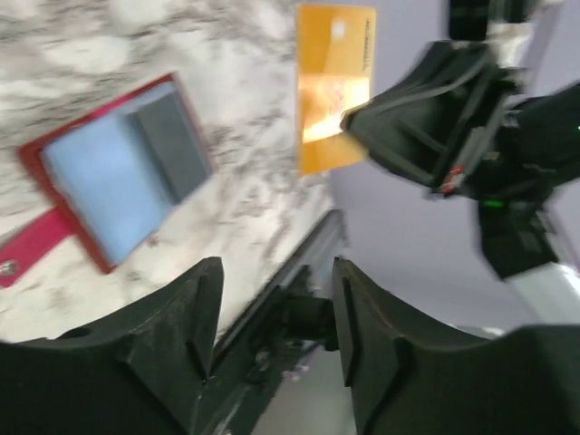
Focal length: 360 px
How far apart, point to point, are the dark grey card at (164,122) and the gold card at (335,33) in centimeters? Use a full sentence. Between the dark grey card at (164,122) and the gold card at (335,33), the distance is 17.7 cm.
distance camera the dark grey card at (164,122)
Measure in centimeters. Use a full sentence. Seen from the camera, the dark grey card at (164,122) lies at a depth of 29.9 cm.
Let me know the length of the dark grey card at (164,122). Measure in centimeters. Use a full sentence. Physically, the dark grey card at (164,122) is about 8.3 cm in length.
Please tell me the depth of the gold card at (335,33) as seen from the camera. Measure in centimeters. Use a full sentence. From the lens, the gold card at (335,33) is about 17.9 cm away.
